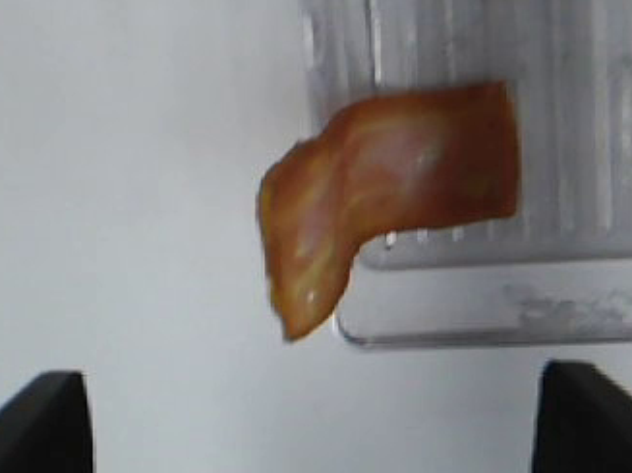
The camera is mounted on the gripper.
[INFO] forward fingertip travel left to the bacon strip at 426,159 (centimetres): 16.7
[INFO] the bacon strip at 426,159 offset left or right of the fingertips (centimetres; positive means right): 3.7
